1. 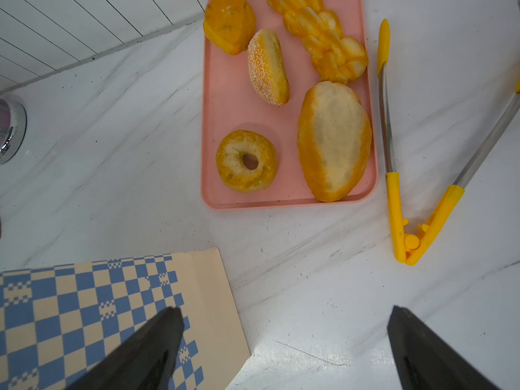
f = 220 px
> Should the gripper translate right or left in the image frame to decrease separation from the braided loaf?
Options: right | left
right
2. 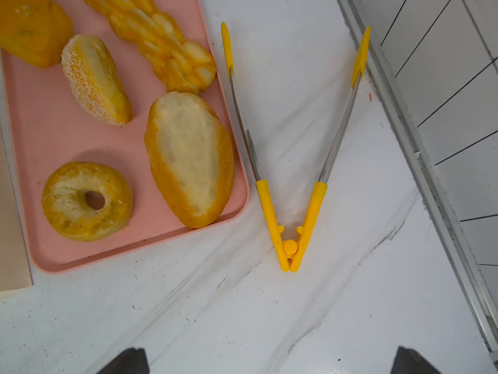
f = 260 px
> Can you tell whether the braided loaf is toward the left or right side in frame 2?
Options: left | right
left
